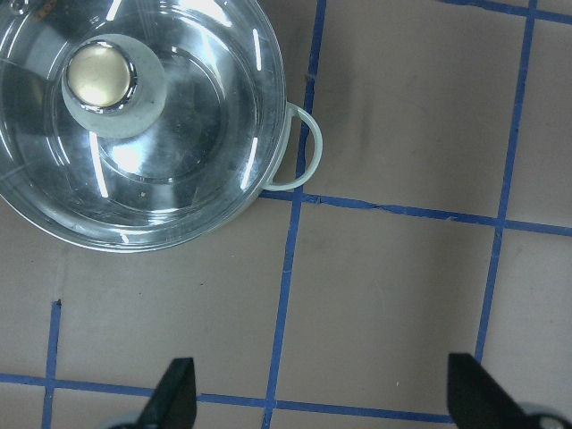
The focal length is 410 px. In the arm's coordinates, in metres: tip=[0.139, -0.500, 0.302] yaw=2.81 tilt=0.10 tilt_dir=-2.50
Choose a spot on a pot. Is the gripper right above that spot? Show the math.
Pot: at (146, 111)
Where the gripper would land: (284, 264)
Gap right in the image ≈ -0.099 m
Gap up in the image ≈ 0.129 m
Image right, in the arm's axes = (cos(yaw), sin(yaw)) = (cos(2.81), sin(2.81)) = (-0.946, 0.326)
Image up, in the arm's axes = (-sin(yaw), cos(yaw)) = (-0.326, -0.946)
Move = gap right × image right + gap up × image up = -0.099 × (-0.946, 0.326) + 0.129 × (-0.326, -0.946) = (0.052, -0.154) m
Target = tip + move = (0.139, -0.500) + (0.052, -0.154) = (0.191, -0.654) m
Distance to move = √(0.052² + (-0.154)²) = 0.163 m
Lined up (within 0.02 m)? 0.163 ≥ 0.02, so no
